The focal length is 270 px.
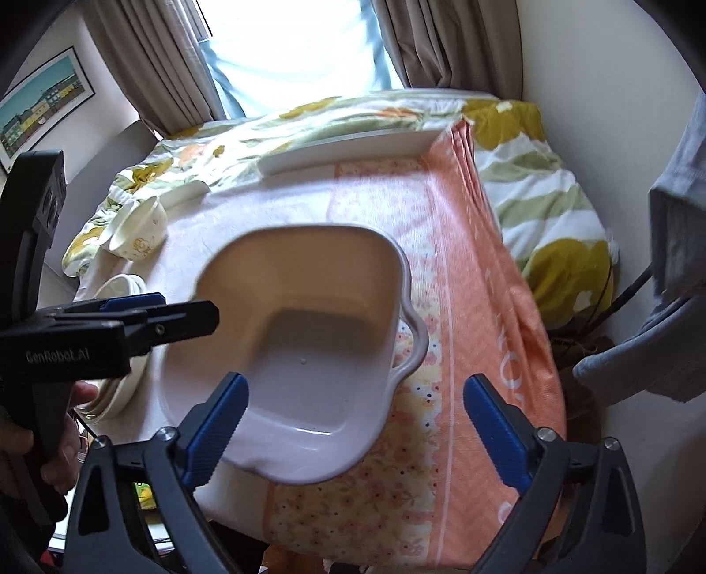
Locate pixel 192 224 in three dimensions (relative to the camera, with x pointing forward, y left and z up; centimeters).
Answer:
(34.4, 24.2, 11.7)

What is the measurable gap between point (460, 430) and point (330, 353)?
10.3 centimetres

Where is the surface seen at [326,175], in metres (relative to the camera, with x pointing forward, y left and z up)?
(0.314, 0.034, 0.158)

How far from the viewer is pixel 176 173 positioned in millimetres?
960

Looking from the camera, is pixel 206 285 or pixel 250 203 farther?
pixel 250 203

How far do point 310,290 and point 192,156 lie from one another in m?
1.293

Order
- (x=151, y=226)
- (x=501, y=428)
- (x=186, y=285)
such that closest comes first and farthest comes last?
(x=501, y=428) < (x=186, y=285) < (x=151, y=226)

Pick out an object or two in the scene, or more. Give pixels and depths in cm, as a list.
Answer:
- orange patterned cloth (481,309): 18.2 cm
- large white square basin-like bowl (305,349): 19.6 cm
- floral quilt (552,212): 40.0 cm

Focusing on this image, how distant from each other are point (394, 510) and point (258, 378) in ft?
0.440

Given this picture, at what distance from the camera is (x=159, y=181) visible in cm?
91.5

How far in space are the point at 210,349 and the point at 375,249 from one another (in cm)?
13.5

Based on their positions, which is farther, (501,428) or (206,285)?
(206,285)

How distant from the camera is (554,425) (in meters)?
0.108

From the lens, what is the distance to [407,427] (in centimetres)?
15.3

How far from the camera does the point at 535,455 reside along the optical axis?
57 millimetres

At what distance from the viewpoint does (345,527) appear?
0.406 feet

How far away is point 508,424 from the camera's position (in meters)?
0.070

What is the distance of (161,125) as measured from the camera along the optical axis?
1138mm
